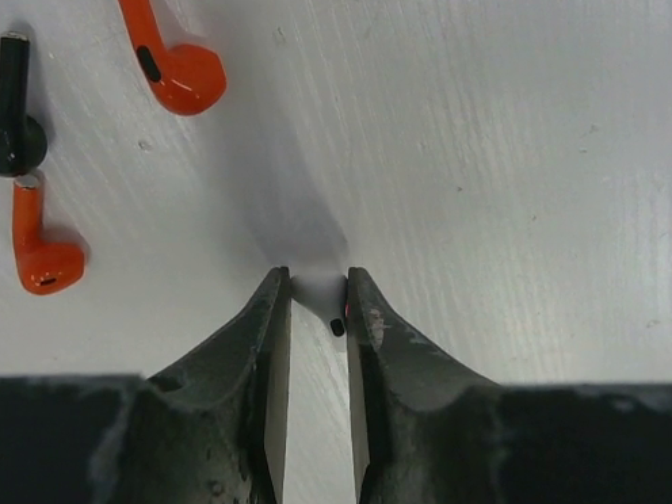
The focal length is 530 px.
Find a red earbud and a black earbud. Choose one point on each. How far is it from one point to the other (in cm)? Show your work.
Red earbud: at (184, 75), depth ≈ 11.5 cm
Black earbud: at (7, 141), depth ≈ 11.9 cm
Offset across the image ≈ 4.4 cm
Depth offset = 11.9 - 11.5 = 0.4 cm
Straight-line distance = sqrt(offset across the image^2 + depth offset^2) = sqrt(4.4^2 + 0.4^2) = 4.4 cm
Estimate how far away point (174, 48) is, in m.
0.12
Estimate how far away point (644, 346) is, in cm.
18.2
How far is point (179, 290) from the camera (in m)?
0.16
